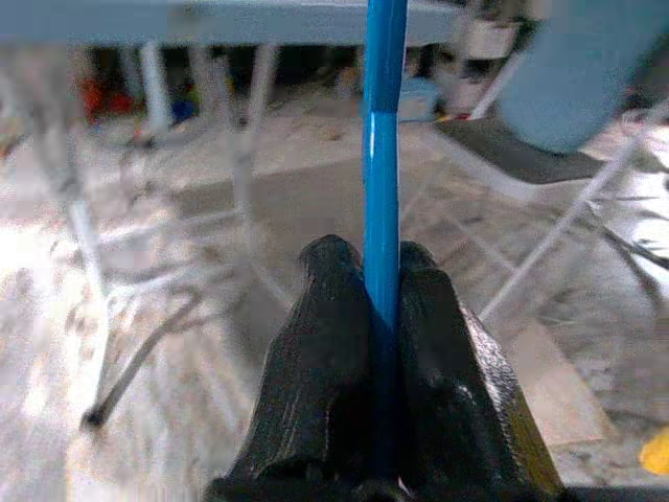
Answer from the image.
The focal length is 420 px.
Measure how far pixel (48,465) and pixel (581,166) are from each other. Answer in cm. Leave out the unit.
125.7
From where this photo was taken, how far away is pixel (48,465), in cm? Leave out the unit.
75.9
Compute the norm of the vector from pixel (24,253) to pixel (468,326). Answer in cm. Leave out the unit.
145.2
For this image, determine the depth of pixel (24,253). Answer in cm. Leave out the unit.
120.4
